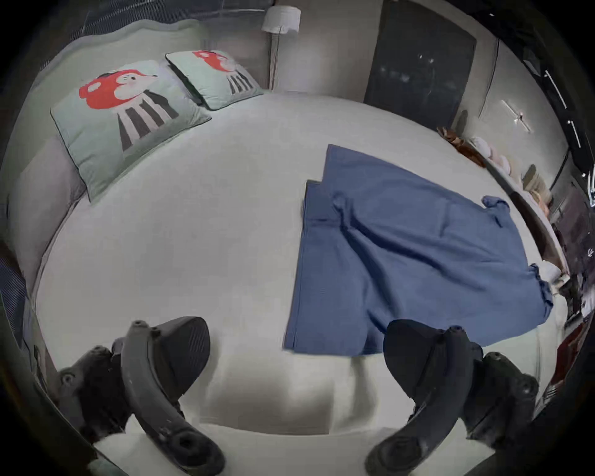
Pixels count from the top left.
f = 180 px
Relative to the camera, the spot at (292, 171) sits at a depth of 9.5in.
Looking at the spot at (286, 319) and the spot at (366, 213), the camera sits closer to the spot at (286, 319).
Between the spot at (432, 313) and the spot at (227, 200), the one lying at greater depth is the spot at (227, 200).
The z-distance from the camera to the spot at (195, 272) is 5.5in.
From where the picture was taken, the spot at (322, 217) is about 7.4in away.
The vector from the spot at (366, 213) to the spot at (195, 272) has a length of 7.4in.
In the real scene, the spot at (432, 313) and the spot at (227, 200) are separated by 9.9in, point to point.
